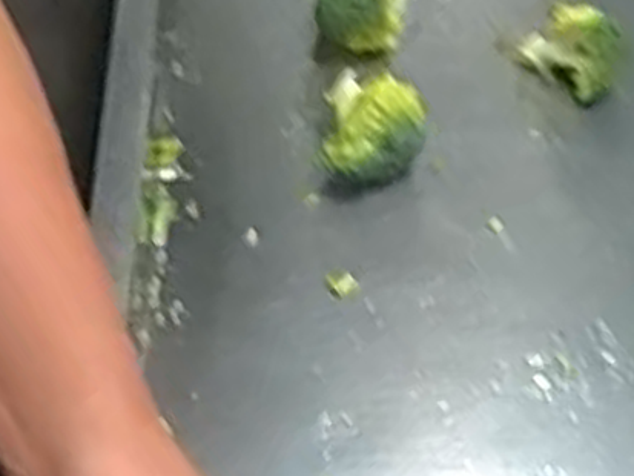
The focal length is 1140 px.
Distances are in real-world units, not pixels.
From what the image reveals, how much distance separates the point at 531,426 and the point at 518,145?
166 mm

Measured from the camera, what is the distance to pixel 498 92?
64.6 centimetres

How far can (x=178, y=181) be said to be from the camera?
60.1 cm

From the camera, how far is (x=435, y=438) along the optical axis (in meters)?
0.524

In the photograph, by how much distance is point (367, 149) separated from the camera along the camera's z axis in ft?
1.868

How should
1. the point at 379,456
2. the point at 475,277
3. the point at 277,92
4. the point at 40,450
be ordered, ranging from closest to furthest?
the point at 40,450 → the point at 379,456 → the point at 475,277 → the point at 277,92

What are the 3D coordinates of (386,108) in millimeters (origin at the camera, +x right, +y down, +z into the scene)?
(34, -64, 568)

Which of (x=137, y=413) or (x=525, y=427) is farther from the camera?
(x=525, y=427)

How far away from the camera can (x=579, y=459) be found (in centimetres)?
52.4

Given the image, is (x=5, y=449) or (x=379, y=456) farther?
(x=379, y=456)

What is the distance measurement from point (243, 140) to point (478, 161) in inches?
4.98

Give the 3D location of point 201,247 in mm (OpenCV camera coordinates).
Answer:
(-59, 5, 582)

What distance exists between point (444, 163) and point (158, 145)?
15.3cm

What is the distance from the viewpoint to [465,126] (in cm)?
63.0

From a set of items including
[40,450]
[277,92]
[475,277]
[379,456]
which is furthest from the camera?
[277,92]

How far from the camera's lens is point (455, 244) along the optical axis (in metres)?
0.588

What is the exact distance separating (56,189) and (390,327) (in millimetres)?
228

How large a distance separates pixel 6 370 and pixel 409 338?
0.853 feet

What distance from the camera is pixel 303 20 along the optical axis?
661 millimetres

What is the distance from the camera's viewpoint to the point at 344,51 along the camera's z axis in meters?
0.633

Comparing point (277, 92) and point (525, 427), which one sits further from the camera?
point (277, 92)

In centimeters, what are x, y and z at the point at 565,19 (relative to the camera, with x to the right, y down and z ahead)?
(13.8, -12.1, 64.6)
